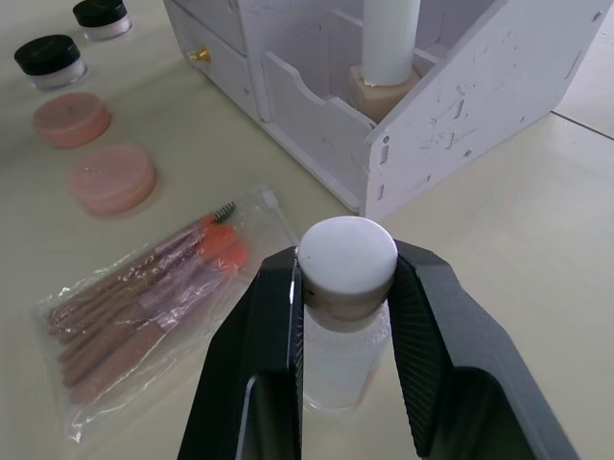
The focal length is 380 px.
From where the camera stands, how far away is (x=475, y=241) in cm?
21.4

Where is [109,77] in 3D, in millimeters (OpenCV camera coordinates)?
(-191, -145, 358)

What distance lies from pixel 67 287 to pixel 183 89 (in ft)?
0.67

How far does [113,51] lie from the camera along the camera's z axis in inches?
15.44

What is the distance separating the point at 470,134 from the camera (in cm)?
22.6

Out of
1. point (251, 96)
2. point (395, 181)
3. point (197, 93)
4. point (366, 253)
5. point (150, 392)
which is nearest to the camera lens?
point (366, 253)

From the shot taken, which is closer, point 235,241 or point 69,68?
point 235,241

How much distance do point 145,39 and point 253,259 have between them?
1.079 ft

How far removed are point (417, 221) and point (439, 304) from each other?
16.5cm

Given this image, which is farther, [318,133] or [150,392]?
[318,133]

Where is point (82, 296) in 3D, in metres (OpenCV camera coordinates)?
(-0.122, 0.038, 0.201)

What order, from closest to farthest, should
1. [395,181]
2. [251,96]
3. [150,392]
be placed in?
[150,392] → [395,181] → [251,96]

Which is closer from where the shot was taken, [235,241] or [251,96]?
[235,241]

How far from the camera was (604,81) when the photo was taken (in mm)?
295

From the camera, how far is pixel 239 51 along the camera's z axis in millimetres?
237

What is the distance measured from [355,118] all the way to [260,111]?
102mm

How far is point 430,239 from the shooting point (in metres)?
0.22

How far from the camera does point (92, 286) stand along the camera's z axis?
0.21 meters

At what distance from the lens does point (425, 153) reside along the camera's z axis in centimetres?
20.9

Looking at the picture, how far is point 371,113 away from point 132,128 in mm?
208

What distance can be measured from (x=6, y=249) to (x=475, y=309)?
267mm

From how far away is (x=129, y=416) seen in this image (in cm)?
16.3

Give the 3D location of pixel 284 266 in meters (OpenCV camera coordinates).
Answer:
(-0.005, 0.009, 0.083)
